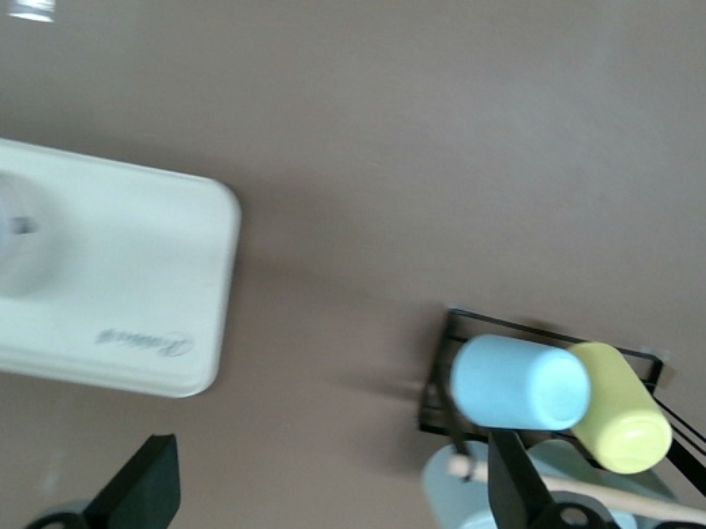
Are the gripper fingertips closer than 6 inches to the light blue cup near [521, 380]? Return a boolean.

false

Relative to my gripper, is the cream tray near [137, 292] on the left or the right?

left

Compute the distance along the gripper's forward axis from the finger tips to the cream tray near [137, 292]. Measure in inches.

roughly 13.5 inches

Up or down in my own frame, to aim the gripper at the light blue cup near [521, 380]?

down

